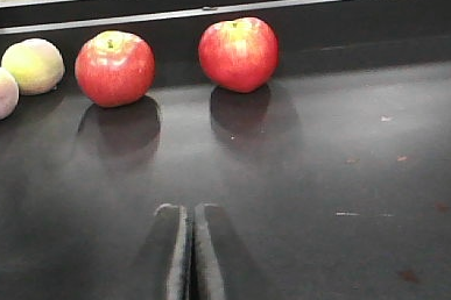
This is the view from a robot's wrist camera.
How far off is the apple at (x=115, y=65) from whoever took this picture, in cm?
68.8 centimeters
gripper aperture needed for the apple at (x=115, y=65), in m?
0.097 meters
